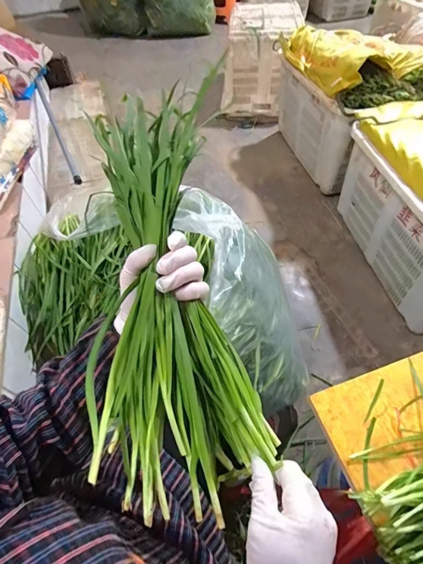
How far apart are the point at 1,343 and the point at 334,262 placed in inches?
40.96

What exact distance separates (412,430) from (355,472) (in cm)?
10.8

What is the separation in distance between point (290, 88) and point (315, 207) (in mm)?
580

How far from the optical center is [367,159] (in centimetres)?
103.4

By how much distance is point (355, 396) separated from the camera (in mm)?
499

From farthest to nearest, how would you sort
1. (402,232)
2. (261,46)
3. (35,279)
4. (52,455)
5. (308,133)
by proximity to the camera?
(261,46)
(308,133)
(402,232)
(35,279)
(52,455)

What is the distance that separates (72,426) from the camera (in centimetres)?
32.1

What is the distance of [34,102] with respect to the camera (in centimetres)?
132.0

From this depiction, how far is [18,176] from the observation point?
93.1 cm

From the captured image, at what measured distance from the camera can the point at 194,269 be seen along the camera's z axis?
32.8 cm

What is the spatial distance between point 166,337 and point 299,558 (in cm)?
19.6

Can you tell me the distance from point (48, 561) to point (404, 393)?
511 mm

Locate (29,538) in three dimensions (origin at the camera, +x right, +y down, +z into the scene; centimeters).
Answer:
(-10.4, 14.7, 18.3)

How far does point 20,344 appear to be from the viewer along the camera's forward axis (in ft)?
2.31

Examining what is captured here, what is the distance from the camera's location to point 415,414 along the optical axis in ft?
1.59

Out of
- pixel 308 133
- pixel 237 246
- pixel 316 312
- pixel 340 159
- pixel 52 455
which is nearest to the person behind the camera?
pixel 52 455

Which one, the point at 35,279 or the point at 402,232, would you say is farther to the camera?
the point at 402,232

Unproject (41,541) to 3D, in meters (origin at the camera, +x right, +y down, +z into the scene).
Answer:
(-0.098, 0.149, 0.184)

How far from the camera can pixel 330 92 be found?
3.640 ft

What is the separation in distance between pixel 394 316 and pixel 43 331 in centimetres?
102.6

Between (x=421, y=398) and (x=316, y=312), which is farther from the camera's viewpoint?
(x=316, y=312)

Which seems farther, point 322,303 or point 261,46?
point 261,46

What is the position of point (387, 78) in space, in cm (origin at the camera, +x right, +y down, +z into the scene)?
(62.0, -71.6, 112.6)
